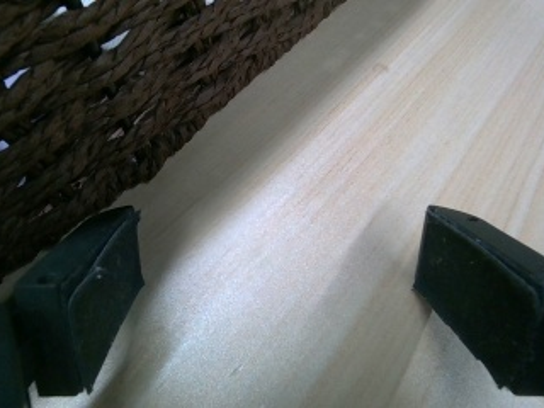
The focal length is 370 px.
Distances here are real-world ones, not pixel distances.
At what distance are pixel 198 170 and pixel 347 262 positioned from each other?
0.053 meters

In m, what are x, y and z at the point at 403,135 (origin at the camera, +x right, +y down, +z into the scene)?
(0.045, -0.024, 0.130)

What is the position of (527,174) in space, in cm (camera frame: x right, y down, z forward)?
(8.2, -1.0, 12.5)

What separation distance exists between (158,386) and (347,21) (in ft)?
0.493

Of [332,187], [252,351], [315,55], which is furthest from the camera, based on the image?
[315,55]

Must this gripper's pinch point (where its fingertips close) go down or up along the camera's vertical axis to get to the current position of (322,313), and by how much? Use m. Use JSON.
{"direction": "down", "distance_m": 0.022}

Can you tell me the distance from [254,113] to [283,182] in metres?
0.029

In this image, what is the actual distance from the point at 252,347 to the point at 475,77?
12.9 cm

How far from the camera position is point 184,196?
11.2cm

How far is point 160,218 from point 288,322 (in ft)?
0.155

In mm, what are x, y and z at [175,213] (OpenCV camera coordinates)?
(-29, 3, 109)

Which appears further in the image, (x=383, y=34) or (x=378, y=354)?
(x=383, y=34)

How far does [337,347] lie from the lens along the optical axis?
0.096m

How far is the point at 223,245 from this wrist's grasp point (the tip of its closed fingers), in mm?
17

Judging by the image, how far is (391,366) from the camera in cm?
9.5

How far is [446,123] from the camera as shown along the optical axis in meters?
0.134

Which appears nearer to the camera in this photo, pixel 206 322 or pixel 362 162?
pixel 206 322

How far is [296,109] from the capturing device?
131mm

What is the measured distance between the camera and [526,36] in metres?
0.157

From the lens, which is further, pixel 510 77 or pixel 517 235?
pixel 510 77

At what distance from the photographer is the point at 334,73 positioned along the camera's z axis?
141 millimetres

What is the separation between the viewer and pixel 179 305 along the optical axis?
0.315ft

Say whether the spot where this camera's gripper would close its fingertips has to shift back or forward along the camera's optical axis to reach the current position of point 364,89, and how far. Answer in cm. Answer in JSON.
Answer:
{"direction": "forward", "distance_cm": 2.4}

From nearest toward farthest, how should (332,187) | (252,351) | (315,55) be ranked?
(252,351)
(332,187)
(315,55)

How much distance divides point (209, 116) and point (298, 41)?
5.1 cm

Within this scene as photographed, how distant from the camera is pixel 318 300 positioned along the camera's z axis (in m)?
0.101

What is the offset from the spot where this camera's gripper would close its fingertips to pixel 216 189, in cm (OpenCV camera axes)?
(-1.8, -1.2, 0.0)
